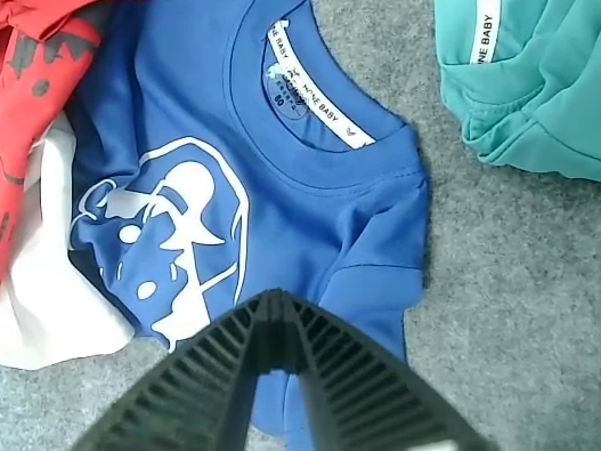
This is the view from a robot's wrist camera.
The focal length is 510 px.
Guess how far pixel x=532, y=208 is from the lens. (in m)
It's roughly 0.250 m from the lens.
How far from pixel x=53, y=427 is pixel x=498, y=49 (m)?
Roughly 0.335 m.
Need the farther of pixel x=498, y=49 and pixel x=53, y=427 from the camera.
My answer is pixel x=53, y=427.
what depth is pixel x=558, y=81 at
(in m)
I'd say 0.215 m.
